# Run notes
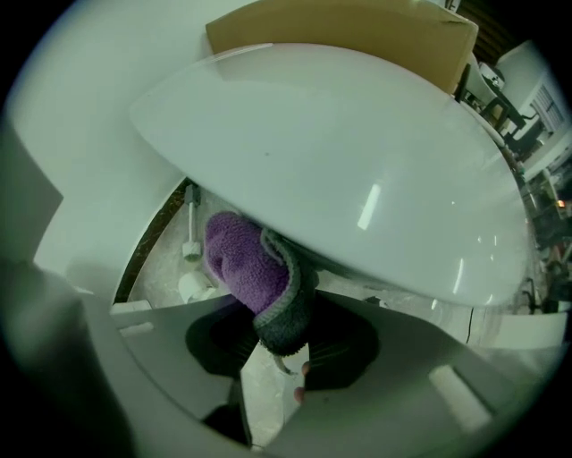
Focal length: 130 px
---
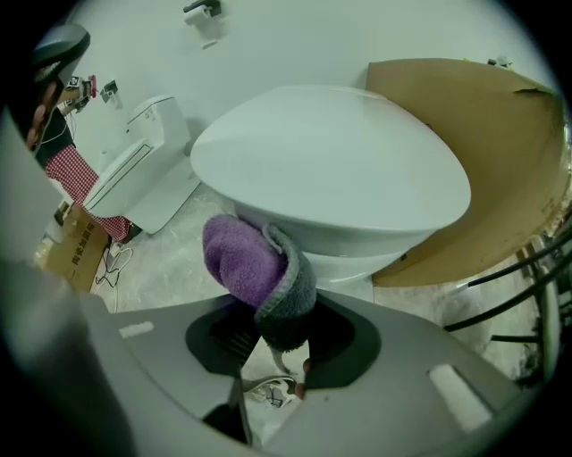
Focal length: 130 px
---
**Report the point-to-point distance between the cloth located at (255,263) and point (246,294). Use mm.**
18

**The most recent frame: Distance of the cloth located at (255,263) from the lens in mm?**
71

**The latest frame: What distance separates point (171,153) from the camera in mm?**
589

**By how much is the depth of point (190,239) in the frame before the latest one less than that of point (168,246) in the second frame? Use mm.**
85

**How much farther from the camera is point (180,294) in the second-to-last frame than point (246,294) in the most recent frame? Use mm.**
316

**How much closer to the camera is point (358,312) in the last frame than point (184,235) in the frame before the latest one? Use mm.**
529

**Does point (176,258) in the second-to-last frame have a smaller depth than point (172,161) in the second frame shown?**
yes

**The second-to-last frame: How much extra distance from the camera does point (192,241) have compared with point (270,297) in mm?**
458

